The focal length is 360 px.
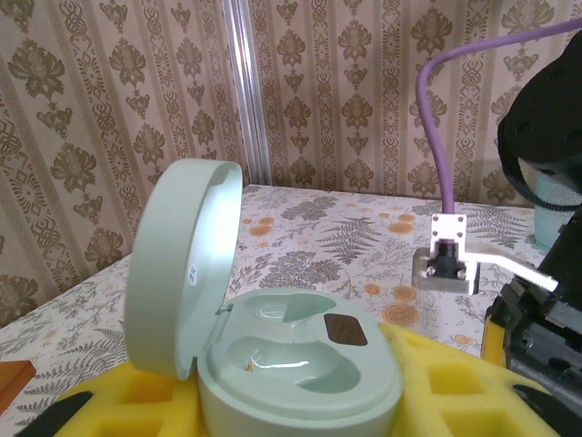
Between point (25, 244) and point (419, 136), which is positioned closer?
point (25, 244)

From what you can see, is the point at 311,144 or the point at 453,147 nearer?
the point at 453,147

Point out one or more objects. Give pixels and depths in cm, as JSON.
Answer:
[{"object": "charging case", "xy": [300, 363], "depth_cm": 7.1}]

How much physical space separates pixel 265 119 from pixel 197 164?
81.9 centimetres

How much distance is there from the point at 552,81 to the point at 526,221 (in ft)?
1.526

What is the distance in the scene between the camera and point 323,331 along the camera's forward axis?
7.8 cm

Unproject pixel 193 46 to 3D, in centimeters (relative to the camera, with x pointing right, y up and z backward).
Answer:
(-19.8, 33.8, -69.0)

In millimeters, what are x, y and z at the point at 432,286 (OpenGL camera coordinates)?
(87, -42, -223)

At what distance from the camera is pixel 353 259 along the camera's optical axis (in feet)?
1.678

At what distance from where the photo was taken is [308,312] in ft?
0.307

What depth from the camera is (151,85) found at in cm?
61.9

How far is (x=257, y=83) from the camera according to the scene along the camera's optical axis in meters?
0.814

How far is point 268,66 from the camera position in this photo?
79.0cm

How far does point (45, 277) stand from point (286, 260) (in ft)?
1.135

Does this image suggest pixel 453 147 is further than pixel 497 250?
Yes

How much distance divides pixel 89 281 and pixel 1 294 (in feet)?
0.337

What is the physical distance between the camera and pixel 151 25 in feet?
1.985

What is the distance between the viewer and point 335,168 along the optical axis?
81.2 cm
